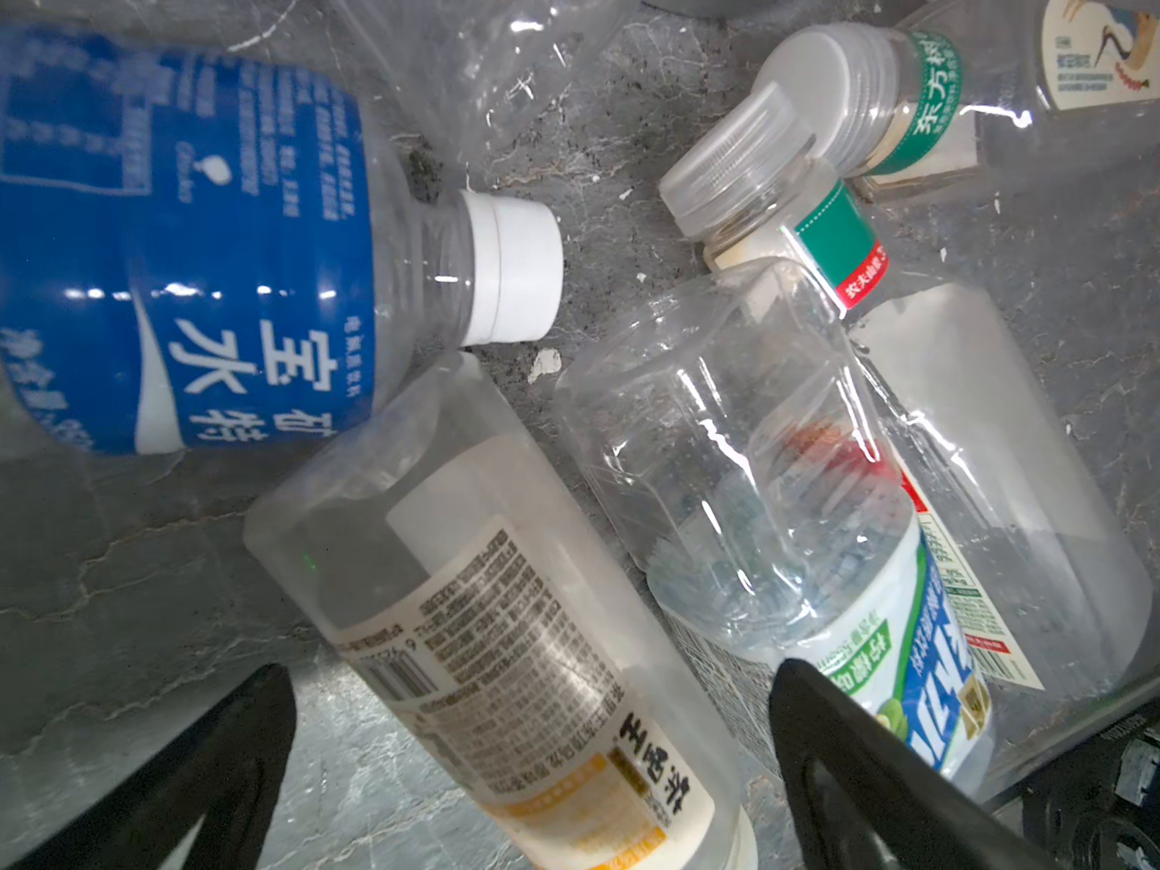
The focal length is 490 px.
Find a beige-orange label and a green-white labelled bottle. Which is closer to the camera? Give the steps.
Beige-orange label: at (501, 624), depth ≈ 8.9 cm
Green-white labelled bottle: at (822, 533), depth ≈ 11.5 cm
Depths: 8.9 < 11.5
Closer: beige-orange label
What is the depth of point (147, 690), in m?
0.117
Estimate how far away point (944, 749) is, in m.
0.134
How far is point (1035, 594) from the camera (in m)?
0.153
